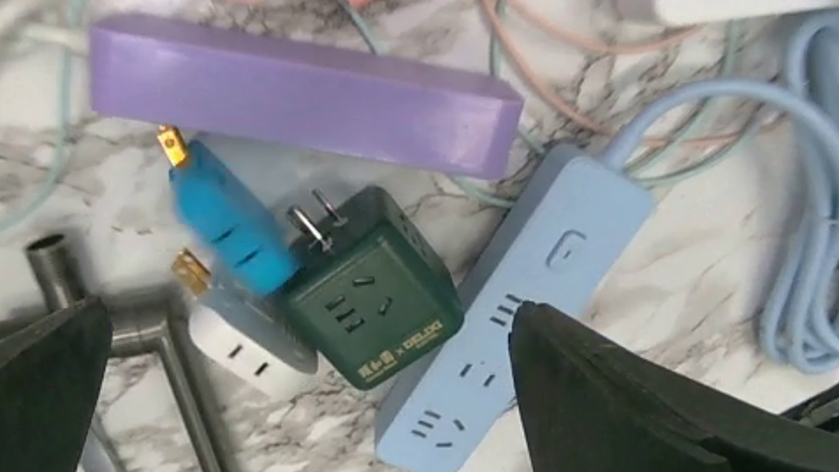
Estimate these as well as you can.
1. Does the distance from the fingertips to the lilac bar, in a straight line, come to more than 7 centimeters? Answer yes or no.
yes
2. left or right: which way should the light blue power strip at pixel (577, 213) move to be centred horizontally in the shot?
left
3. Could you check whether the green cube adapter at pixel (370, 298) is right or left of the gripper in this image?
right
4. Which way in the image, up or down, should the robot move the green cube adapter to put it at the light blue power strip?
up
5. Is 5 centimeters forward too far, in the sense that the gripper's fingertips would go past the light blue power strip? Answer yes or no.
no
